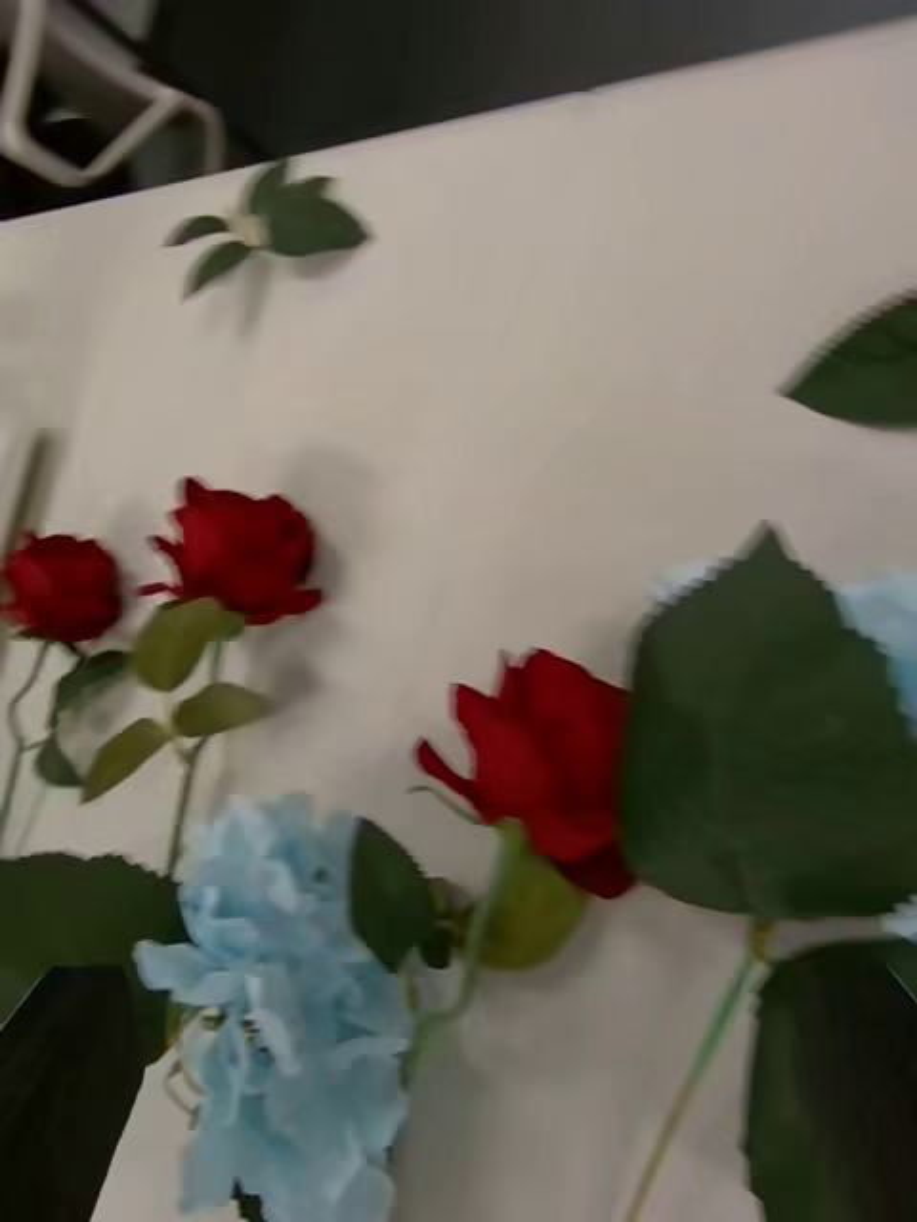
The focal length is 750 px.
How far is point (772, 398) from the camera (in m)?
0.27
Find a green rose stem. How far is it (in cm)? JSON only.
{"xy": [501, 871], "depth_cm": 28.9}
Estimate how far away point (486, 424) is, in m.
0.35
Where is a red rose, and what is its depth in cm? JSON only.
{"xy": [553, 749], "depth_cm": 22.9}
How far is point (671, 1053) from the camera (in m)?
0.26
